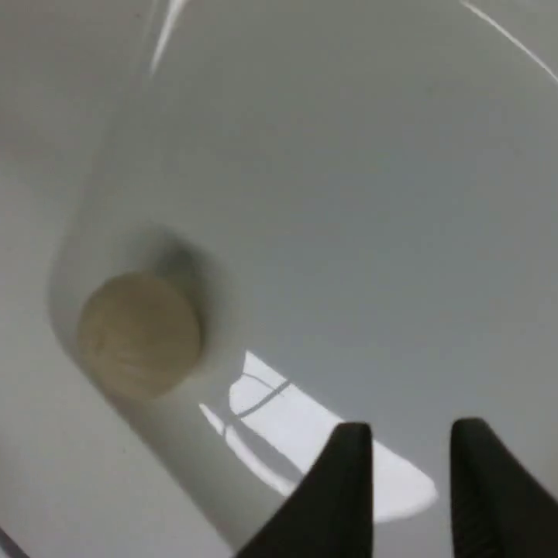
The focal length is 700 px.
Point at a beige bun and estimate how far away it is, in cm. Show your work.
Position in the image: (139, 333)
Opposite edges: (97, 289), (182, 381)
Span in the image = sqrt((182 - 97)^2 + (381 - 289)^2) = 125 px
True span ≈ 6.0 cm
Distance = focal length * true span / span in the image = 700 * 6.0 / 125 = 33.6 cm
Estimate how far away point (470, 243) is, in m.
0.26
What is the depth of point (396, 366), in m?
0.29
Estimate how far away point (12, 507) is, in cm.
44.3
